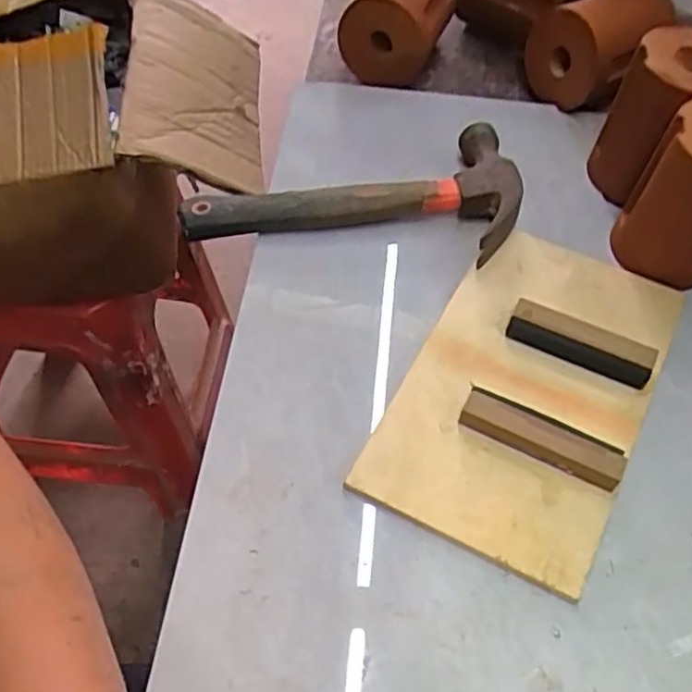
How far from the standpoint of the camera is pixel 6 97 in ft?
2.181

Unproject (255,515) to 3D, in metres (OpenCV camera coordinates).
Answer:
(-0.052, 0.099, 0.391)

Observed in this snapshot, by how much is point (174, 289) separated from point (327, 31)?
2.109 ft

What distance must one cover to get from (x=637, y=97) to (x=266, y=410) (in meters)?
0.348

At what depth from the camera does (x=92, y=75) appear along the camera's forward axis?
67.5 cm

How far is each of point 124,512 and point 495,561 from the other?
858mm

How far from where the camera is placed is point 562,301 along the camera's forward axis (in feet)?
1.604

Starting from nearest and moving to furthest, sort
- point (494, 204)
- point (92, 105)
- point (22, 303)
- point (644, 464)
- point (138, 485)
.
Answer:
point (644, 464) → point (494, 204) → point (92, 105) → point (22, 303) → point (138, 485)

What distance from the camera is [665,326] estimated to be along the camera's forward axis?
0.481 m

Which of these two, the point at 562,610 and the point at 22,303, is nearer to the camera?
the point at 562,610

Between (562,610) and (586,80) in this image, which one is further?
(586,80)

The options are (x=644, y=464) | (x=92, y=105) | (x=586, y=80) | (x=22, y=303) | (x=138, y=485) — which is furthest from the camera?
(x=138, y=485)

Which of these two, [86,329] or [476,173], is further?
[86,329]

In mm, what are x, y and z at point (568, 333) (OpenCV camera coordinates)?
(144, -7, 453)

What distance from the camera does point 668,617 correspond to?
1.197 feet

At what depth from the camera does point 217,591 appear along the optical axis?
0.361 m

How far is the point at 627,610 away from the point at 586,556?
0.115 feet

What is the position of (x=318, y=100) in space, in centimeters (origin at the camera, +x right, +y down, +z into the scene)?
(-2.3, -20.5, 61.0)

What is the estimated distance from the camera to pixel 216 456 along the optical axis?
414 millimetres

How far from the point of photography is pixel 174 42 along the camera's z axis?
77.6 centimetres

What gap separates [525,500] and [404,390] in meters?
0.099

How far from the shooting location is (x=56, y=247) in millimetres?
714

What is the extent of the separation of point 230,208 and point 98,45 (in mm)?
308
